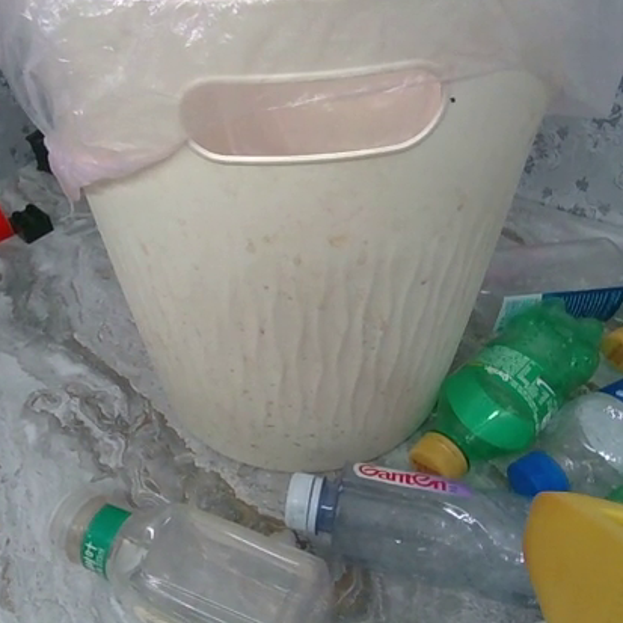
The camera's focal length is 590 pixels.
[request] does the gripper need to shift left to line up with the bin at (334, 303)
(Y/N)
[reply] N
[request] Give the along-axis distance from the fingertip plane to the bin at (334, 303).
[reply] 17.1cm
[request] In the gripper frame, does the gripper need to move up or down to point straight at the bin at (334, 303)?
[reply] down
